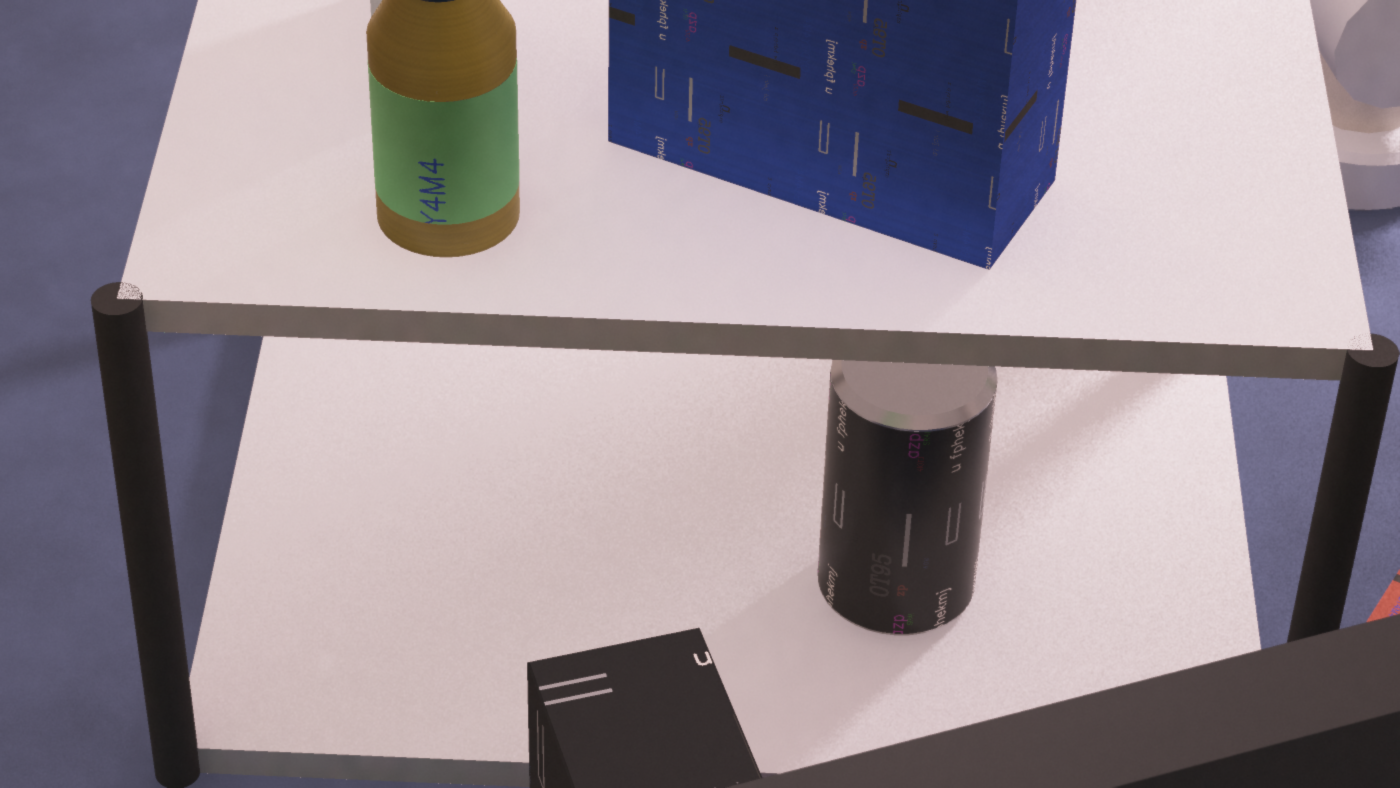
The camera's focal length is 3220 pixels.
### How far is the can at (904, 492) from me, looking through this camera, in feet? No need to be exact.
4

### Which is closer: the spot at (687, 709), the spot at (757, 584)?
spot at (687, 709)

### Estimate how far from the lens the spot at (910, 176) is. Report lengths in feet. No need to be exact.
4

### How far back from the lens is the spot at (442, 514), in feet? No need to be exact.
5

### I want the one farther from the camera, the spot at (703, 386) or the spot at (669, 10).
spot at (703, 386)

